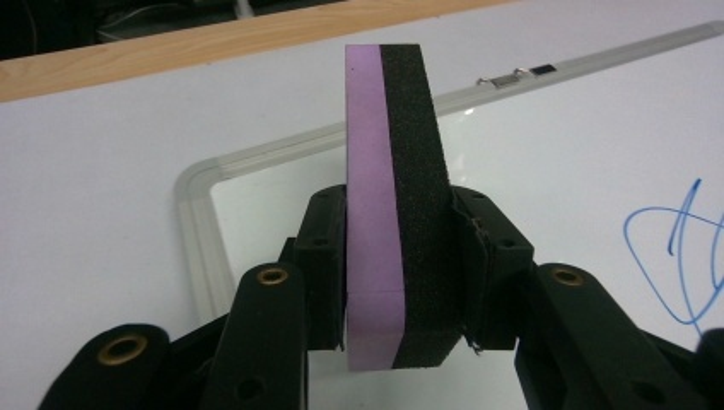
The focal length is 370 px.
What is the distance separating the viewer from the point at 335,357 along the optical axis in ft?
0.488

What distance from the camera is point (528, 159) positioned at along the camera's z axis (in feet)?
0.705

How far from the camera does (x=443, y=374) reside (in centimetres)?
14.6

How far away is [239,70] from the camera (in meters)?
0.274

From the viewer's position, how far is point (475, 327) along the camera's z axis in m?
0.074

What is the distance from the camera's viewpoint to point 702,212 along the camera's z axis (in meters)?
0.195

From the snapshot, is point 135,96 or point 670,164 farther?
point 135,96

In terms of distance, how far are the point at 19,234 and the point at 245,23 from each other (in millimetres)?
256

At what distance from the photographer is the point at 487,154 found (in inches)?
8.52

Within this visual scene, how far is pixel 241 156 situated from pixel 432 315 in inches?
6.48

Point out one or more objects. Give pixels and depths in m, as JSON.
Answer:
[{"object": "purple-and-black foam eraser block", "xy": [393, 205], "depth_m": 0.087}]

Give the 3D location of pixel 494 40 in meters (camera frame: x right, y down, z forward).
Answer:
(0.109, -0.136, 0.304)

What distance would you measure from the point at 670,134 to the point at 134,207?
12.68 inches

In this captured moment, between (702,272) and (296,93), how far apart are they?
9.83 inches

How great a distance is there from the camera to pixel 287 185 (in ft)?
0.654

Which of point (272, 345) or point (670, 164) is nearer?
point (272, 345)

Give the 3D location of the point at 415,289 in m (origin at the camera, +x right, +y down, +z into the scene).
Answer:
(0.011, 0.018, 0.078)

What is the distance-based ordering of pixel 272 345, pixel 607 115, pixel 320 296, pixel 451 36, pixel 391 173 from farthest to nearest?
1. pixel 451 36
2. pixel 607 115
3. pixel 391 173
4. pixel 320 296
5. pixel 272 345
